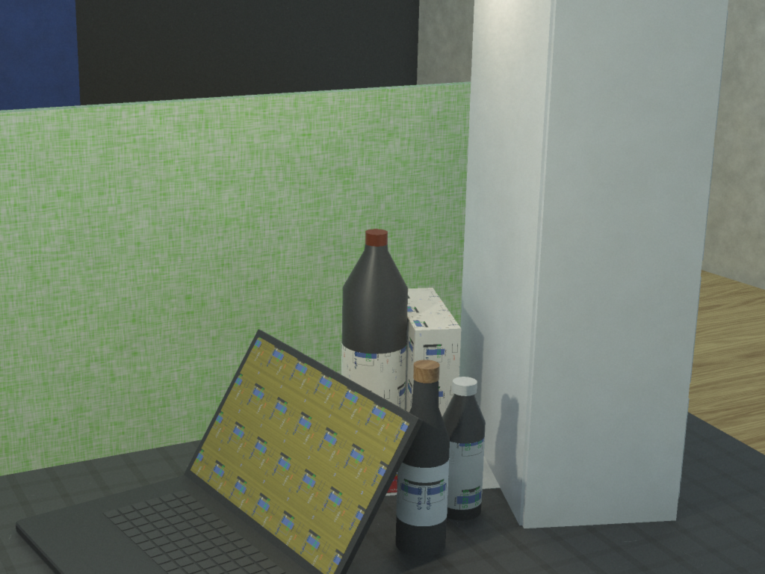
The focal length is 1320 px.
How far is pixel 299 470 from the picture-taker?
1.568 metres

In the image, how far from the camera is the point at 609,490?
5.347ft

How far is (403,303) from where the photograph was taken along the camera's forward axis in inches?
69.08

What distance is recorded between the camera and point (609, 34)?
4.765ft

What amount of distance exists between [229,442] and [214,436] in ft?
0.114

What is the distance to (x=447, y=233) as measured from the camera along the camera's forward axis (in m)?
2.354

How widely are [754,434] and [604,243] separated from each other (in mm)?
2192

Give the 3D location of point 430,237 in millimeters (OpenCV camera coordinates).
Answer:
(85, -88, 2340)

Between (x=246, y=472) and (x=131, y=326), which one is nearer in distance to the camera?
(x=246, y=472)

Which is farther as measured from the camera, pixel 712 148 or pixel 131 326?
pixel 131 326

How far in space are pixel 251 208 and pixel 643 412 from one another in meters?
0.823

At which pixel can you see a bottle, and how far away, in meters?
[424,471], 1.523 meters

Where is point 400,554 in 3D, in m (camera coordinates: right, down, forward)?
(0.021, 0.316, 1.561)

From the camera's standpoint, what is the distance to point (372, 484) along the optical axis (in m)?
1.476

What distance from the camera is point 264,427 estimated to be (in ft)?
5.396

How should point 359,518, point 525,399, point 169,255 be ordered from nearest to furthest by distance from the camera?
1. point 359,518
2. point 525,399
3. point 169,255

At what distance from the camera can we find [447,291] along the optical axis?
239.0 cm

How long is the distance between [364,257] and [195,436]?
2.108ft
